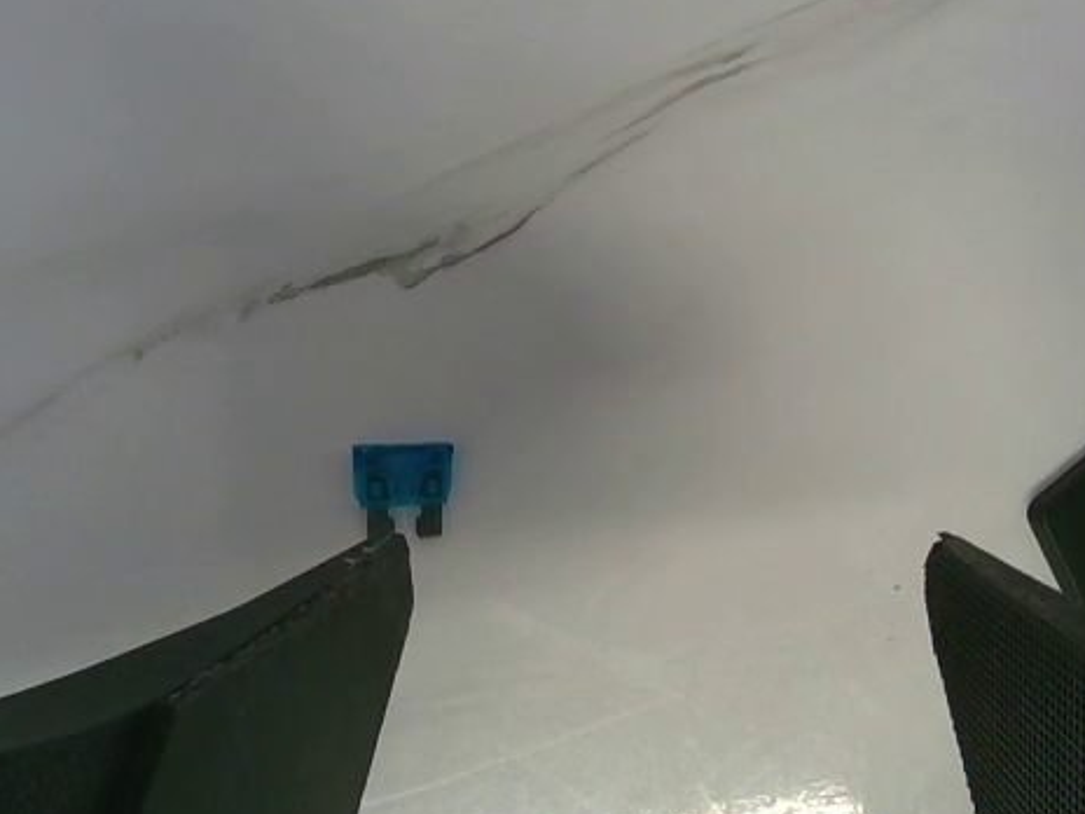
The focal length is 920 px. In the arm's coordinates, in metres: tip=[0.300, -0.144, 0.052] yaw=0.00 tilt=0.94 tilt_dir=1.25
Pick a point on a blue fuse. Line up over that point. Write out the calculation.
Blue fuse: pixel (398, 476)
Where the gripper would land: (551, 523)
Gap right in the image ≈ -0.031 m
Gap up in the image ≈ 0.011 m
Image right, in the arm's axes = (cos(yaw), sin(yaw)) = (cos(0.00), sin(0.00)) = (1.000, 0.000)
Image up, in the arm's axes = (-sin(yaw), cos(yaw)) = (0.000, 1.000)
Move = gap right · image right + gap up · image up = -0.031 · (1.000, 0.000) + 0.011 · (0.000, 1.000) = (-0.031, 0.011) m
Target = tip + move = (0.300, -0.144) + (-0.031, 0.011) = (0.269, -0.133) m
Length of the move = √((-0.031)² + 0.011²) = 0.033 m
Lined up before moving (within 0.02 m)? 0.033 ≥ 0.02, so no
